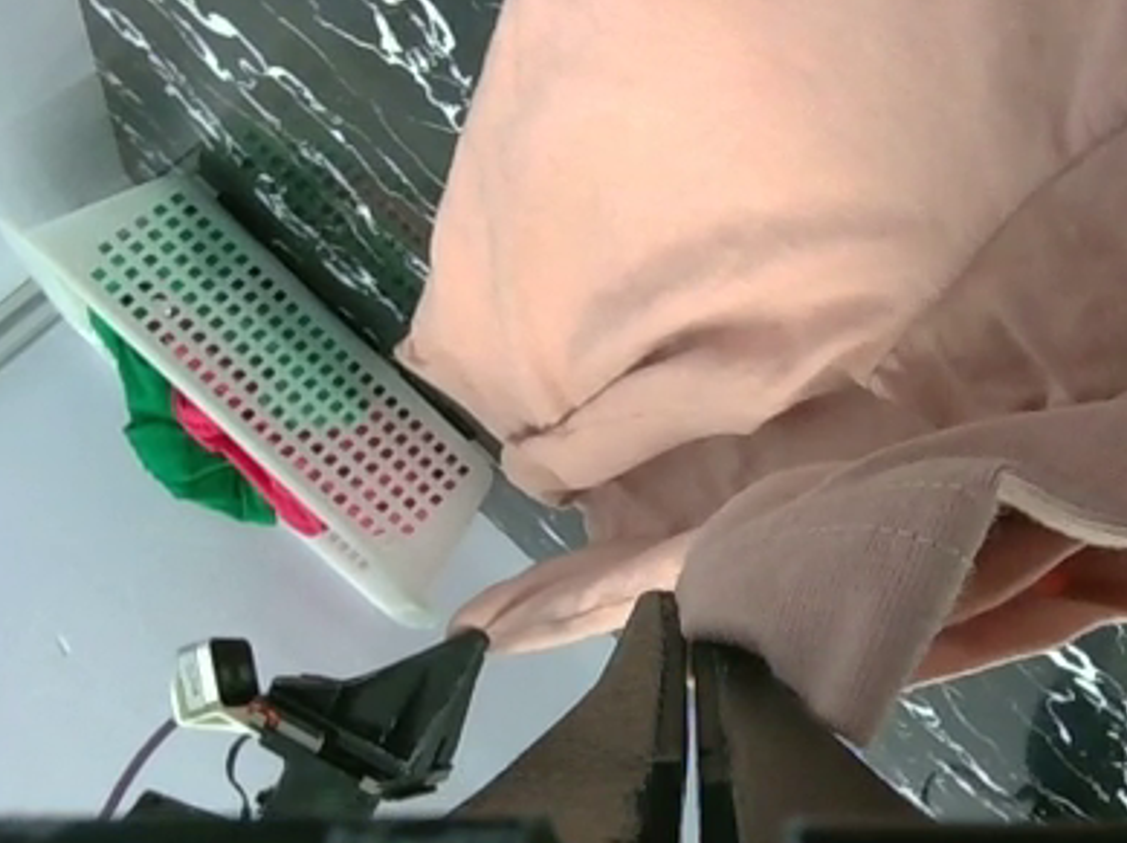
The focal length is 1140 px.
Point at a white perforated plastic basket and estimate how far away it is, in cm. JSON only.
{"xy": [154, 259], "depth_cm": 66.9}
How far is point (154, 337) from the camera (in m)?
0.657
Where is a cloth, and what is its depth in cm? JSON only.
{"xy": [1018, 169], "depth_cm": 24.7}
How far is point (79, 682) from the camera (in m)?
0.827
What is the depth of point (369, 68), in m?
0.441
